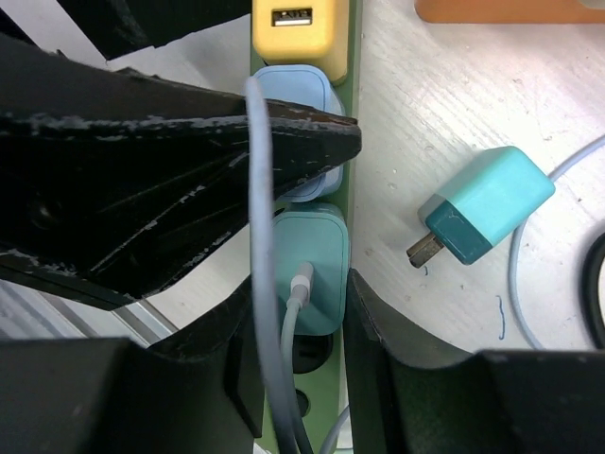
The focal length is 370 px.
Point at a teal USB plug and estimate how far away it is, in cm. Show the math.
Pixel: (501, 188)
Edges: (412, 264), (532, 161)
Apparent span = sqrt((532 - 412)^2 + (264 - 161)^2) = 158 px
Actual span ≈ 6.1 cm
Depth = focal length * actual span / apparent span = 370 * 6.1 / 158 = 14.3 cm
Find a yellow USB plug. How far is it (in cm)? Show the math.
Pixel: (305, 32)
Edges: (252, 41), (347, 41)
Apparent span = 347 - 252 = 95 px
Actual span ≈ 3.0 cm
Depth = focal length * actual span / apparent span = 370 * 3.0 / 95 = 11.7 cm
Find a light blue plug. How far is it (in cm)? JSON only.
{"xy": [303, 84], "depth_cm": 11.4}
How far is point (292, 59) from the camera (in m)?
0.114
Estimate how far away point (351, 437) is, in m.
0.215
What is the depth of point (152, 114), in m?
0.067
